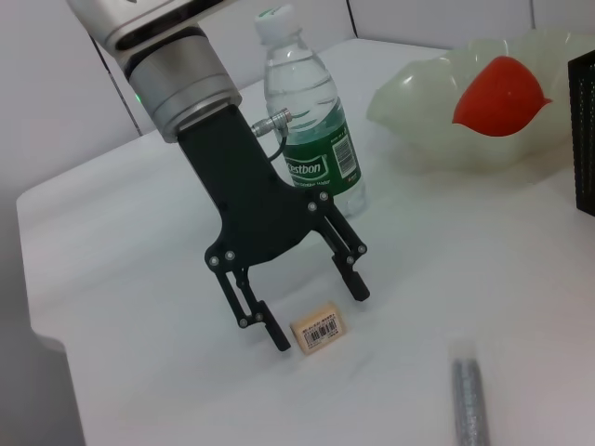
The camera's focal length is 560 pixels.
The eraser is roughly 0.032 m across.
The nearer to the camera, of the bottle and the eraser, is the eraser.
